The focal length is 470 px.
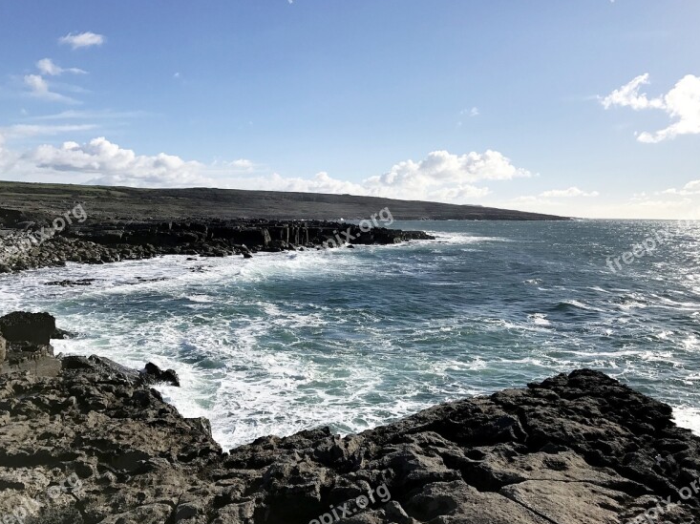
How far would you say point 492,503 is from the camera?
6728 millimetres

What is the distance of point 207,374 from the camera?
54.5ft

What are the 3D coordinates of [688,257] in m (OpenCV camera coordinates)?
(52.09, -0.69, 70.58)

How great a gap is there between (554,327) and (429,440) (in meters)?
18.1

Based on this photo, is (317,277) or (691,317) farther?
(317,277)

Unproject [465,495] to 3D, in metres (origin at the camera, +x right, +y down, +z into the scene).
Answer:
(1.74, 3.52, 6.89)

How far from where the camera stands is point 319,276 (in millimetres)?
41146

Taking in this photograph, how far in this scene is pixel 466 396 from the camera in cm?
1495

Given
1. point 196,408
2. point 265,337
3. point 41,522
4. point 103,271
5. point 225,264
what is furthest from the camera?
point 225,264

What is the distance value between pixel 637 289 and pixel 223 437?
37.2m

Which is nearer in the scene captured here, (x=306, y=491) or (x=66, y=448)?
(x=306, y=491)

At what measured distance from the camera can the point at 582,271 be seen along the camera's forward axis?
1966 inches

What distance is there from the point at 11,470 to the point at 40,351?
886 centimetres

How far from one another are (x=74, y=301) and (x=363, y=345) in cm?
1729

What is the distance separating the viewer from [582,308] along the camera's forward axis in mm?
29627

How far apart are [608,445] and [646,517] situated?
2.64 meters

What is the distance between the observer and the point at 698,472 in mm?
8240

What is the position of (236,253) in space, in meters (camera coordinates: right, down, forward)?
(-13.34, -0.97, 55.12)

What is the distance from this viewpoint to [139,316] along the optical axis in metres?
24.0

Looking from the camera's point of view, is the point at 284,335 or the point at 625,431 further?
the point at 284,335

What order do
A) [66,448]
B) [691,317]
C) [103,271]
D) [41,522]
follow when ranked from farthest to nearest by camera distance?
[103,271]
[691,317]
[66,448]
[41,522]

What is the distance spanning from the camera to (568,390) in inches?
492

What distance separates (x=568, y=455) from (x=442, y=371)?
8.89 meters
